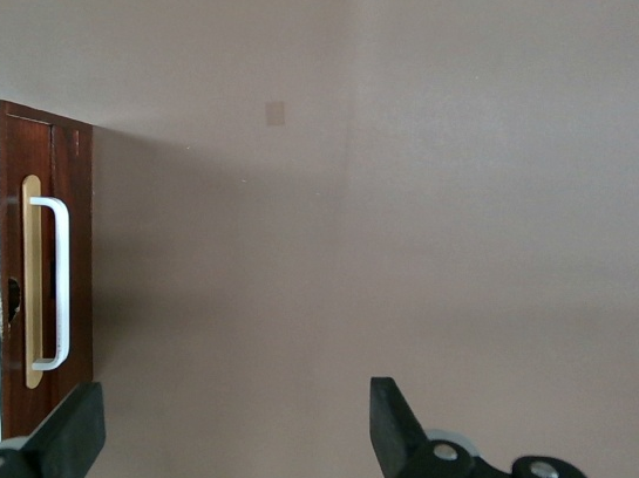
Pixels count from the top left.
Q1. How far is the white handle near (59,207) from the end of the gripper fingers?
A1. Measured from the fingertips, the white handle near (59,207) is 32.8 cm away.

